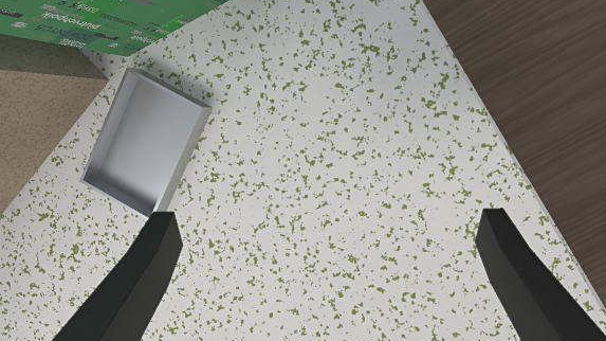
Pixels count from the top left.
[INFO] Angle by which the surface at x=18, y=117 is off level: 90°
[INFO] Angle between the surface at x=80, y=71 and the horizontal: 90°
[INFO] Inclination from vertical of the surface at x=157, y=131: 90°
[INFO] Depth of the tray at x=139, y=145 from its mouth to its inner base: 1.0cm
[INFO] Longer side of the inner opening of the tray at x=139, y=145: 6.1cm
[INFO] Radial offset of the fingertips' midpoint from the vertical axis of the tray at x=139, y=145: 10.9cm
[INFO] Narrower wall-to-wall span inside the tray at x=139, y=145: 4.1cm
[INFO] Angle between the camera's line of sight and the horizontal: 74°
